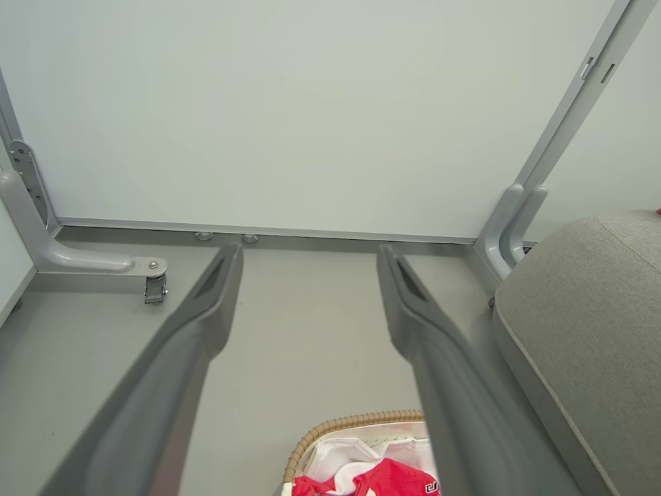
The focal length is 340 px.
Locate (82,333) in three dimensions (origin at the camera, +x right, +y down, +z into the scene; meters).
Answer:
(-0.396, 0.139, 0.503)

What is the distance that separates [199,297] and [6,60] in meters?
0.584

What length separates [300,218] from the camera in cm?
68.6

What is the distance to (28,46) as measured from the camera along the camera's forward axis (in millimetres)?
396

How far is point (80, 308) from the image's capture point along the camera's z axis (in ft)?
1.752

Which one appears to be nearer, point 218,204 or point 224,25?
point 224,25

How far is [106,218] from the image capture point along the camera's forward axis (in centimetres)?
59.4

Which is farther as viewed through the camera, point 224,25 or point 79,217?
point 79,217

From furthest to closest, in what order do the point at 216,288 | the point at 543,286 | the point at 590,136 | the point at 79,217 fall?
the point at 590,136, the point at 79,217, the point at 543,286, the point at 216,288

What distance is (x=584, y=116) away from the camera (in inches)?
25.82

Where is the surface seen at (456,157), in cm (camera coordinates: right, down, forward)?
(24.2, -17.4, 66.2)

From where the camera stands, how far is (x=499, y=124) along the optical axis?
2.073 ft

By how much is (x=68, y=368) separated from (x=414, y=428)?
48.5 centimetres

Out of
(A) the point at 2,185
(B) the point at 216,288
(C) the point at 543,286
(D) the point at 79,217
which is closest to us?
(B) the point at 216,288

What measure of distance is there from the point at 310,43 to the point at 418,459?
574 mm

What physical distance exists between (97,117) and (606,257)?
0.742 meters

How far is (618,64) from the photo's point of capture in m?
0.597

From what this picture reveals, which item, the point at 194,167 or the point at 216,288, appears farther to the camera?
the point at 194,167

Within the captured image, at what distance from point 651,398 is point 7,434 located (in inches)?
29.80

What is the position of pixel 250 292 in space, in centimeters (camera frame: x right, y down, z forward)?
(-15.3, 8.6, 64.3)

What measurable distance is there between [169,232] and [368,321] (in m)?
0.462

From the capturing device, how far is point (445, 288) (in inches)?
30.18

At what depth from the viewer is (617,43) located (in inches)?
22.64
